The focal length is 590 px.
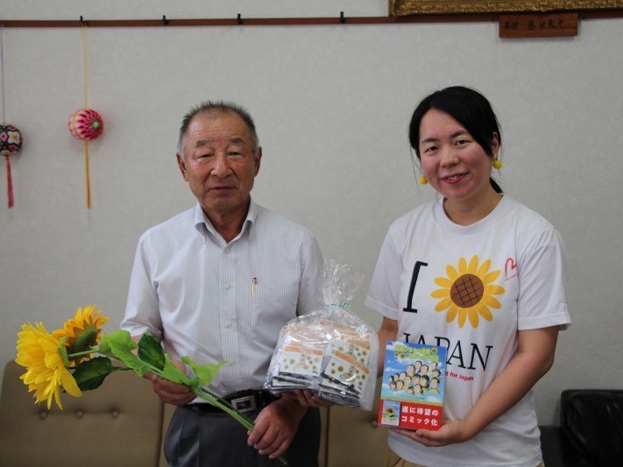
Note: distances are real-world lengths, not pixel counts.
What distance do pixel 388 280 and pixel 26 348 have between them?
0.84 m

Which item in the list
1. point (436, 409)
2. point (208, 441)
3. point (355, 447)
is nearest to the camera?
point (436, 409)

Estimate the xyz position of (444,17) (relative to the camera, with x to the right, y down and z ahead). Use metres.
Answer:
(0.53, -0.87, 2.34)

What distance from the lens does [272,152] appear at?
2457 mm

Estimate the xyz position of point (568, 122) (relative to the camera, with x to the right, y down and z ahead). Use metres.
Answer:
(1.04, -0.45, 2.36)

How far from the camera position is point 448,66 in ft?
7.78

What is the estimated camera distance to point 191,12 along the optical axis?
2423 millimetres

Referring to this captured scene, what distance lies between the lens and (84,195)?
2.54m

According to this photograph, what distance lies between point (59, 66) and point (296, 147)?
1060 millimetres

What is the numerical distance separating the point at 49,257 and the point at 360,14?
1.68 m

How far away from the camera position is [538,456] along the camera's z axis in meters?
1.37

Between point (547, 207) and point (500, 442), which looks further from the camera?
point (547, 207)

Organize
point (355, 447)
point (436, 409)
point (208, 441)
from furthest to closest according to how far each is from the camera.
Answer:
1. point (355, 447)
2. point (208, 441)
3. point (436, 409)

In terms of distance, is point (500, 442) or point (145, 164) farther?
point (145, 164)

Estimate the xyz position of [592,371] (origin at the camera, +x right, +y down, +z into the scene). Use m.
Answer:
(1.18, 0.58, 2.44)

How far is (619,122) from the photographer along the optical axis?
7.71 feet

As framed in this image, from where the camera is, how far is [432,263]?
1.39 m

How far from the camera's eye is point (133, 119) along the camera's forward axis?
2.48 m

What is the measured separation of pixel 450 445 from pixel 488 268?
0.42 metres

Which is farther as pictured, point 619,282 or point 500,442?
point 619,282

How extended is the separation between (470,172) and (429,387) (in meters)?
0.49

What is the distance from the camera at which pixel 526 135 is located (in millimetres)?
2374

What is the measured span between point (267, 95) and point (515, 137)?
103cm
